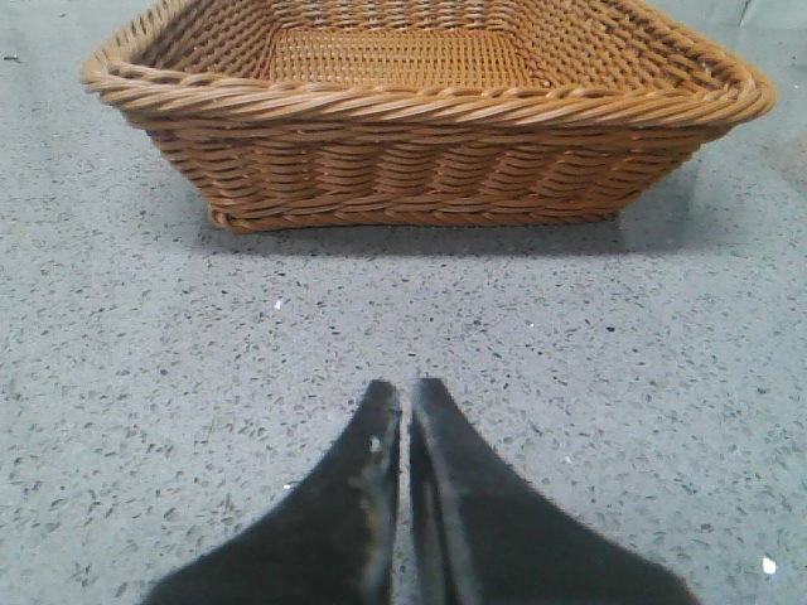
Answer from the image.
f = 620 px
Q1. If the hand keeps moving straight where it points, how far until the fingertips are level with the brown wicker basket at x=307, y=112 in centimeters?
A1. 10.2

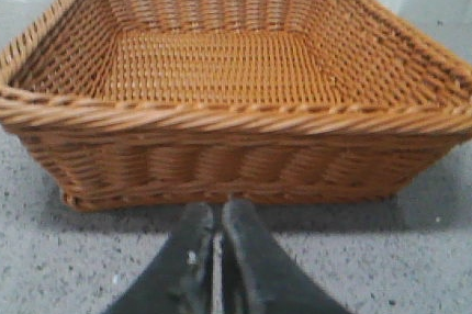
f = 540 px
Q2. If the hand keeps moving straight where it points, how far until the fingertips are level with the brown wicker basket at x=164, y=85 in centimeters?
A2. 28.2

